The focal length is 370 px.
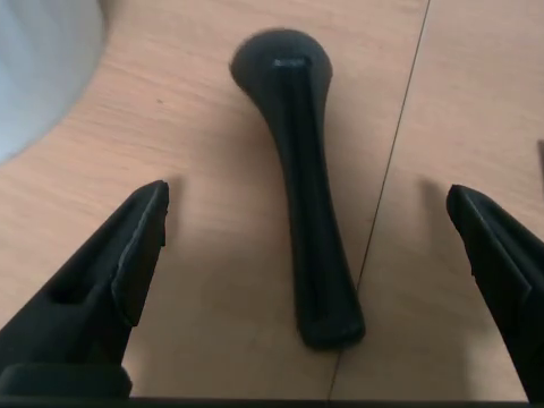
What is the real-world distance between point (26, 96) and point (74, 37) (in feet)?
0.109

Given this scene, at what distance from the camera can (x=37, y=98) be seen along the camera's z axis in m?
0.156

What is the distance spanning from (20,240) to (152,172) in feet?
0.204

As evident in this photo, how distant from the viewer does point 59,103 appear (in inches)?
6.54

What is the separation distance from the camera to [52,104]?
16.3 centimetres

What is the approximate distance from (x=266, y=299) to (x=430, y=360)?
0.067 metres

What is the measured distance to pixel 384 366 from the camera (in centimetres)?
14.2

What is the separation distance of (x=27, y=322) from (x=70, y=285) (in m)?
0.012

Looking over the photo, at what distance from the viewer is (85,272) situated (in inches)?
3.32

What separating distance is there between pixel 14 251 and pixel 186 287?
75mm

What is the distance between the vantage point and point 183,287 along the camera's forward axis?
0.154 meters

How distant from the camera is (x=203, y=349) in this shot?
146 mm

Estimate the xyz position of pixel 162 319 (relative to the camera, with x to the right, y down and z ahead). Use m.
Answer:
(-0.044, 0.046, 0.149)

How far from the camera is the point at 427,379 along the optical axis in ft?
0.464

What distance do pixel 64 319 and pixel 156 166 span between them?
104 mm

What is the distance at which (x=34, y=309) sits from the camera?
73mm

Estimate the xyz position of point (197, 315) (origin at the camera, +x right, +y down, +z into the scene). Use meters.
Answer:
(-0.030, 0.045, 0.150)

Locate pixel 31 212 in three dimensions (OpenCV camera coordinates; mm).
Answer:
(-106, 4, 166)
